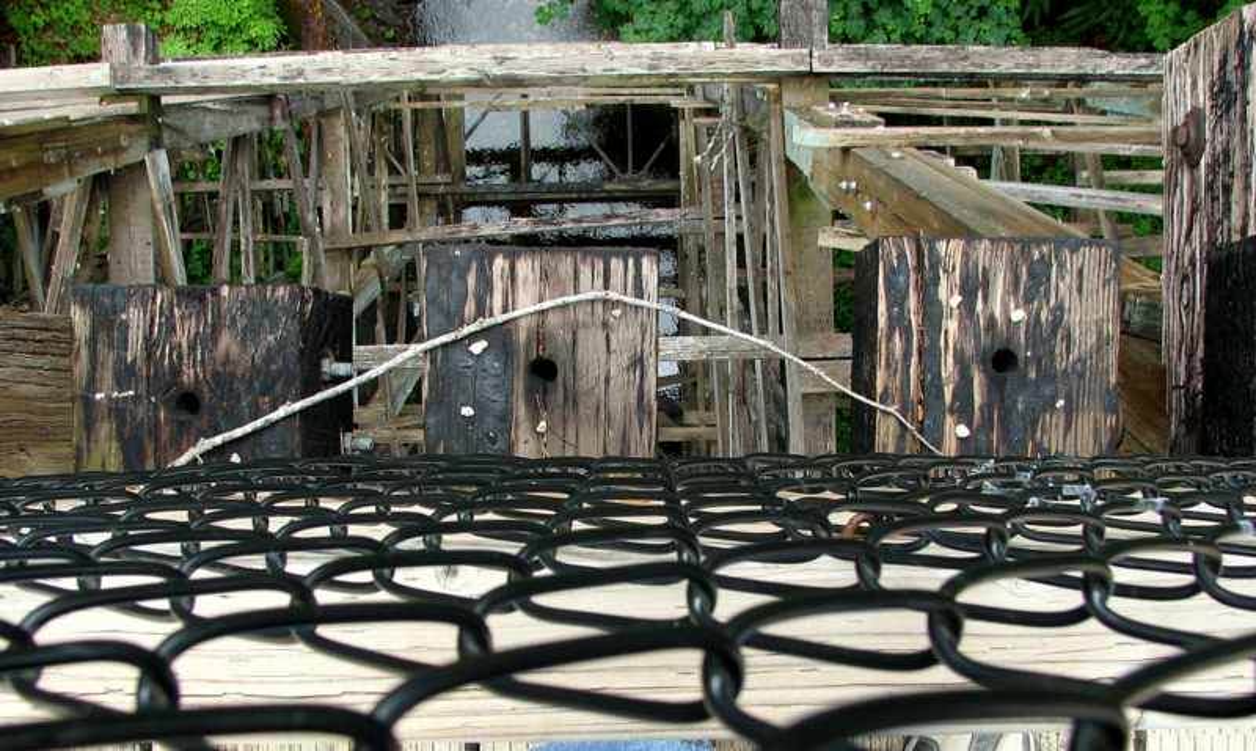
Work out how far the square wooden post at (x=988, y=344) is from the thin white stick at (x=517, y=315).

1.4 ft.

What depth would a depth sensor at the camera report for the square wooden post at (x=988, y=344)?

4.4 ft.

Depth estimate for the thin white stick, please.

4.4 ft.

